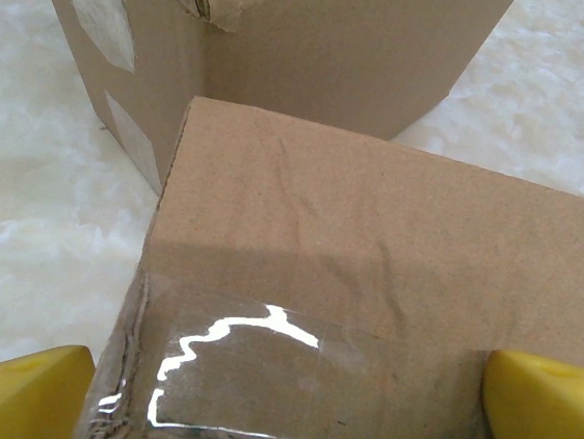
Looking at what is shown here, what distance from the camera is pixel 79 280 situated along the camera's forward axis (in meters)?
0.224

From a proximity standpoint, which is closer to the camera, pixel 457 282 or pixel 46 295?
pixel 457 282

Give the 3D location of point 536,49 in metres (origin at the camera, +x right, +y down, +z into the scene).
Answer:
(0.231, -0.160, 0.386)

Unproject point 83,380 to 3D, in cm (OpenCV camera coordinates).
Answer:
(-4.6, 3.6, 8.9)

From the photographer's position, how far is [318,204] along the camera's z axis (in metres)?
0.092

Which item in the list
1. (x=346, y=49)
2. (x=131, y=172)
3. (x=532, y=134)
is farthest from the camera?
(x=532, y=134)

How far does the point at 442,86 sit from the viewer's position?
28.8 centimetres

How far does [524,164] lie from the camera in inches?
12.71

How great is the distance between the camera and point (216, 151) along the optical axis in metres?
0.091

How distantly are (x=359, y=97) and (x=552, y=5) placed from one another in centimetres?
36.8

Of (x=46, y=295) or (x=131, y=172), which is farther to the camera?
(x=131, y=172)

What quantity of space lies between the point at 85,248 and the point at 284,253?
0.610 feet

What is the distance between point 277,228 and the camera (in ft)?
0.289

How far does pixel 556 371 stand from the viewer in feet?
0.262

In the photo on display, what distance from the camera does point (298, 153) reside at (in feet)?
0.311

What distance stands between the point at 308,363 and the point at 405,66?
16.8 centimetres

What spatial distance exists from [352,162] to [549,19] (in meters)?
0.439

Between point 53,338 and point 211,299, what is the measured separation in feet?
0.569

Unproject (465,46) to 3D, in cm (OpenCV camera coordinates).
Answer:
(10.6, -10.6, 25.0)

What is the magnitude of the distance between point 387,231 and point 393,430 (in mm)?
41

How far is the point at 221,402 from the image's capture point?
0.252ft

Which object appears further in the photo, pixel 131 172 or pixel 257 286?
pixel 131 172

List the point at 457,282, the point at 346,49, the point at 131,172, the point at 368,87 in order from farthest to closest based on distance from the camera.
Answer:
the point at 131,172, the point at 368,87, the point at 346,49, the point at 457,282
